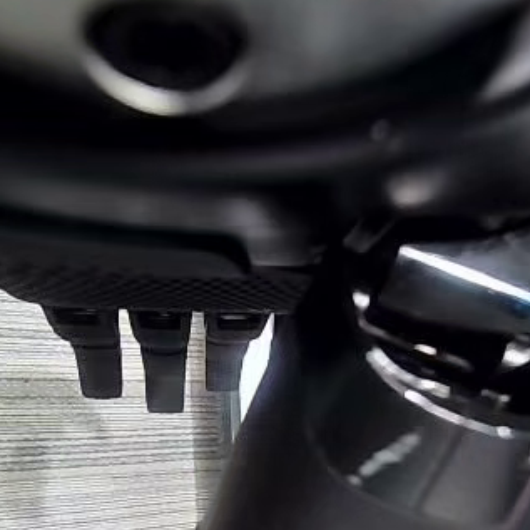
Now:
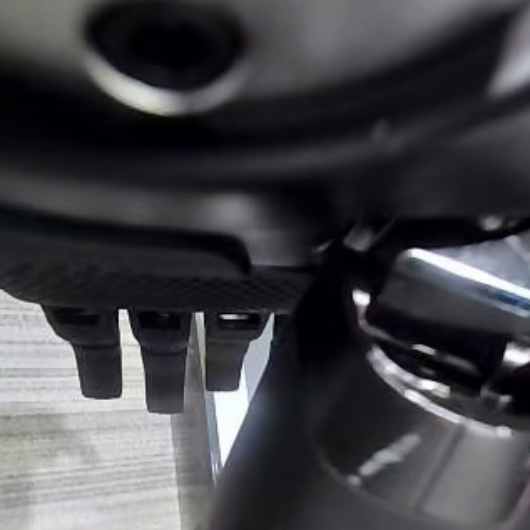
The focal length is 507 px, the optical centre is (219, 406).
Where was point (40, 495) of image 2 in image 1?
[56, 460]
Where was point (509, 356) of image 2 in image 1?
on the gripper
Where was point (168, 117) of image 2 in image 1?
on the gripper
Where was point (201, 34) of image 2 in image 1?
on the gripper
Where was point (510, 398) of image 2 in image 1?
on the gripper
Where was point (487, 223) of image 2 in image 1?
on the gripper
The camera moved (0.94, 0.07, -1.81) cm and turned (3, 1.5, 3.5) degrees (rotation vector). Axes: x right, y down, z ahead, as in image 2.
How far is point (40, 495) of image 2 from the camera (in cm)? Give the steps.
In image 1: (56, 460)
Lens distortion: small
Without the rotation = (56, 460) rotated by (-3, -1.5, -3.5) degrees = (44, 498)
Parallax in x = 44 − 40 = 4 px, too small to triangulate
Estimated depth ≈ 58.9 cm
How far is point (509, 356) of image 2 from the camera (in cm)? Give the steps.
In image 1: it moves with the camera, so can't triangulate
Estimated depth ≈ 6.2 cm
